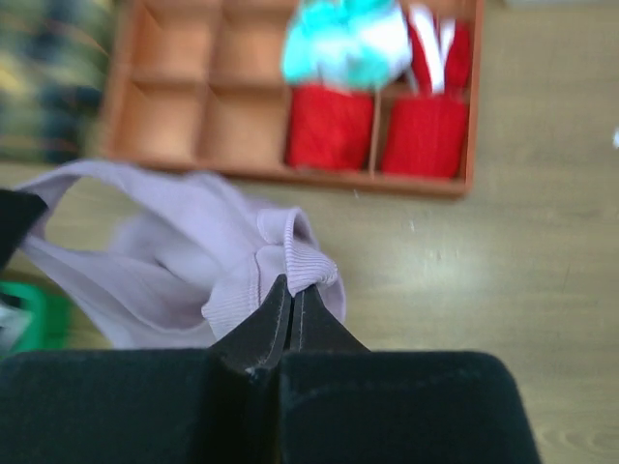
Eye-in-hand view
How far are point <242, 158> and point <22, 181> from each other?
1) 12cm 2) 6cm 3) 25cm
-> 3)
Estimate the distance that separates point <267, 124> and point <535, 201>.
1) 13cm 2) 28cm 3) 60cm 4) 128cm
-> 2)
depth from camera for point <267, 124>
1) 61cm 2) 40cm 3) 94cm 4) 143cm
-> 2)
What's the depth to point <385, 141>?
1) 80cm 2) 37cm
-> 2)
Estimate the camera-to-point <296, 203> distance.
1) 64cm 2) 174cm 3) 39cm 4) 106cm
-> 3)
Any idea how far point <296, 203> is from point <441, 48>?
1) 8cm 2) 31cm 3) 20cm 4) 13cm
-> 3)
